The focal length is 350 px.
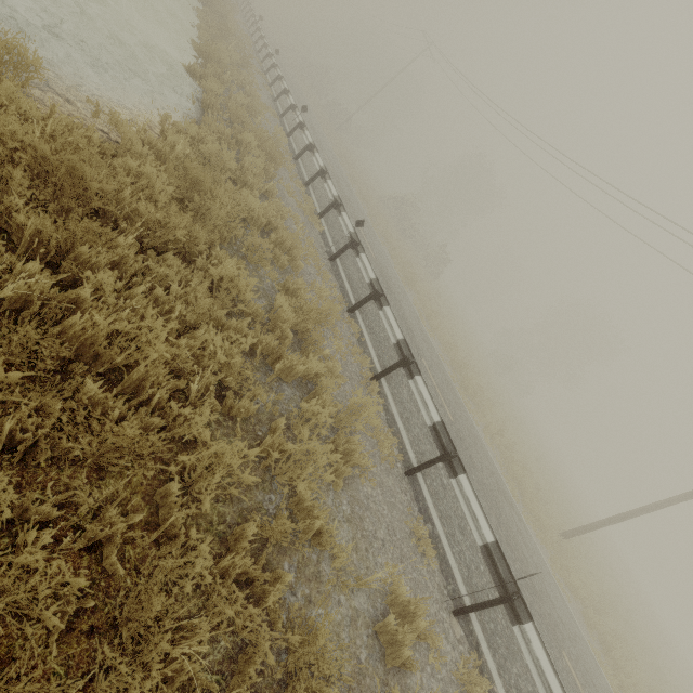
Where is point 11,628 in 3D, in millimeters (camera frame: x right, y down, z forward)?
(-1762, 1483, 1821)

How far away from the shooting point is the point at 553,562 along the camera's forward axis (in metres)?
11.8

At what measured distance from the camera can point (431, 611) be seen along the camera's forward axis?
15.1ft

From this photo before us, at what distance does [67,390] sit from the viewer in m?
2.66

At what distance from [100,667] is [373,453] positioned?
4.11m

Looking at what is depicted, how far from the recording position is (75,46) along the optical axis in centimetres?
571

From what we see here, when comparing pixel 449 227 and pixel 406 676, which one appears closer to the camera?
pixel 406 676

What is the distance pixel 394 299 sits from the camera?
12.9 metres

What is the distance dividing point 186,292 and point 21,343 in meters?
1.75

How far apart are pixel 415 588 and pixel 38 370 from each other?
4.83 metres

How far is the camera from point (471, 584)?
18.3 ft

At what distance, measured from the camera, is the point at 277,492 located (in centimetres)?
361

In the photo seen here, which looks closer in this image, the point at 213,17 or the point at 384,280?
the point at 384,280

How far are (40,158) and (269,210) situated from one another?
13.1ft

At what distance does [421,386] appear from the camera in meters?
6.86

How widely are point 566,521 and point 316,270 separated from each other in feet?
66.8

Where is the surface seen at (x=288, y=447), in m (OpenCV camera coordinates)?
(-0.56, 0.97, 3.33)

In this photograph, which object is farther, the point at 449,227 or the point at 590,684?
the point at 449,227

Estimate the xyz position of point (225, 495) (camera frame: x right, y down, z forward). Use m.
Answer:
(-1.12, 1.39, 3.23)

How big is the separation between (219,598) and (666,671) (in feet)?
89.3

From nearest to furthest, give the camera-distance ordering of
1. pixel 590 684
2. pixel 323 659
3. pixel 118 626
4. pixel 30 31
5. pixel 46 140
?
pixel 118 626, pixel 323 659, pixel 46 140, pixel 30 31, pixel 590 684

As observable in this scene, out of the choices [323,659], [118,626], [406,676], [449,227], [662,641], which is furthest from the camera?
[449,227]

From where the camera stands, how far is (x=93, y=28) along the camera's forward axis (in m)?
6.71
